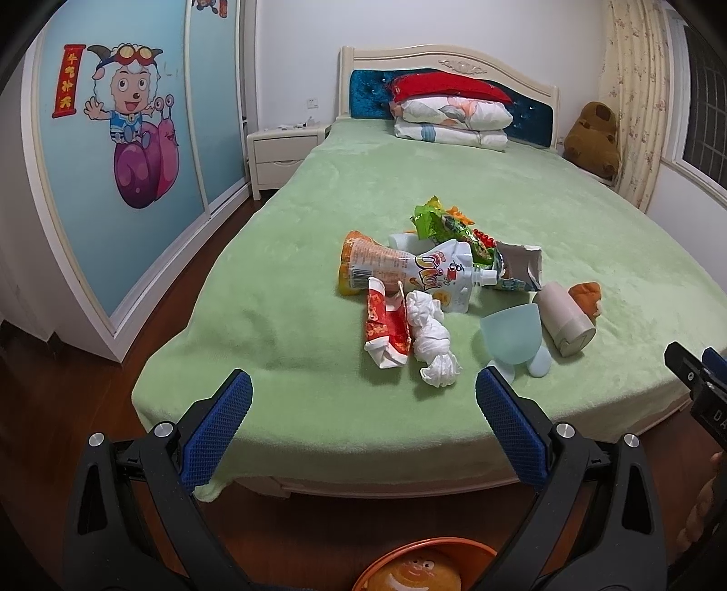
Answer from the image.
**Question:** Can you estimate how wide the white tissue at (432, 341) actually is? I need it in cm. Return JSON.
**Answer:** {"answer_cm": 3.3}

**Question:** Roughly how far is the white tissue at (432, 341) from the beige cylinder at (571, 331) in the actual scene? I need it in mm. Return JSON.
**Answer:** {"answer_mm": 153}

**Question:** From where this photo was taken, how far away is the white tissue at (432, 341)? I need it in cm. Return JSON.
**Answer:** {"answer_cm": 23.5}

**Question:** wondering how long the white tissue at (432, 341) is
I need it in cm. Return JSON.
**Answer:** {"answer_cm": 9.0}

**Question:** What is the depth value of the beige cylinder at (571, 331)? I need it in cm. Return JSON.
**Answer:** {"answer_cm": 22.7}

